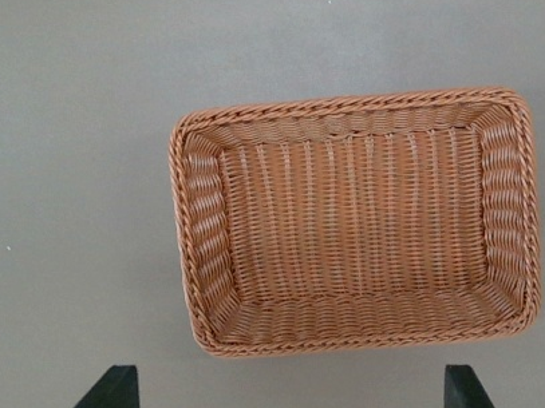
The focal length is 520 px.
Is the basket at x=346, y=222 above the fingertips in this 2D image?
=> yes
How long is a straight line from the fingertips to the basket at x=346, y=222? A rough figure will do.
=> 39 cm
